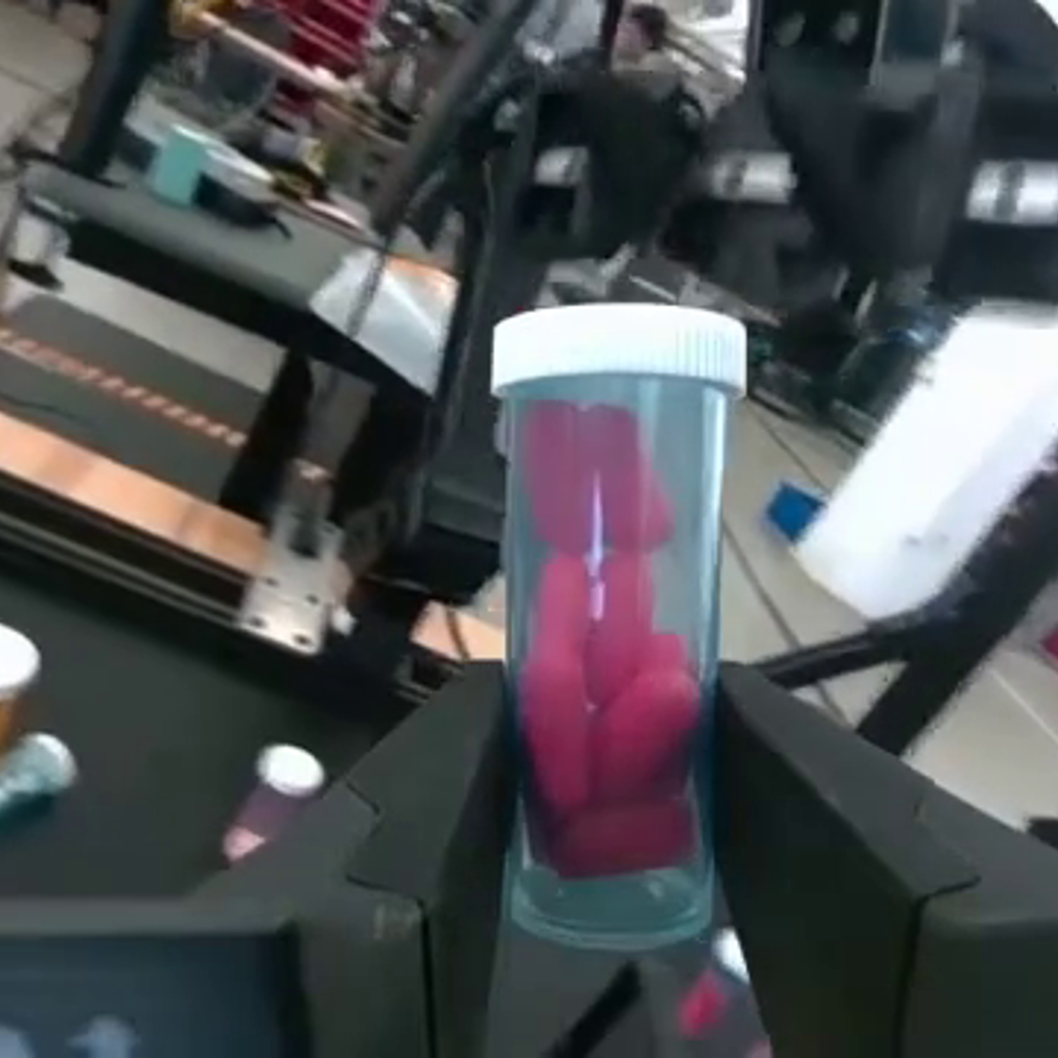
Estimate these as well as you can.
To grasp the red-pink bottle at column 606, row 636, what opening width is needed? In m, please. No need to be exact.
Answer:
I'd say 0.02 metres.
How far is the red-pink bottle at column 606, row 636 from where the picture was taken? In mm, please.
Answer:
94 millimetres from the camera.
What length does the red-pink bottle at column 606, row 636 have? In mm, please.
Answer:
Maybe 65 millimetres.
